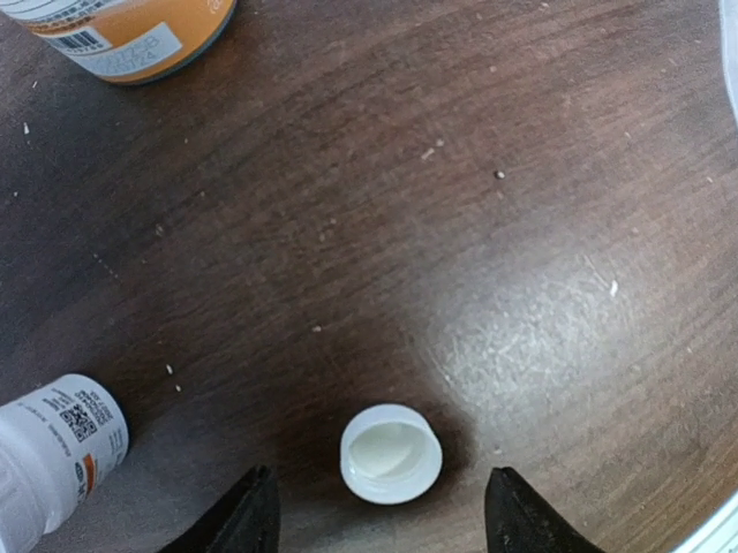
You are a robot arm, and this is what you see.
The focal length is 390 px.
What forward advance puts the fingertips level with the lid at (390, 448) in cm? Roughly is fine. Around 1 centimeter.
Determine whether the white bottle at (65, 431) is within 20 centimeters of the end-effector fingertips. Yes.
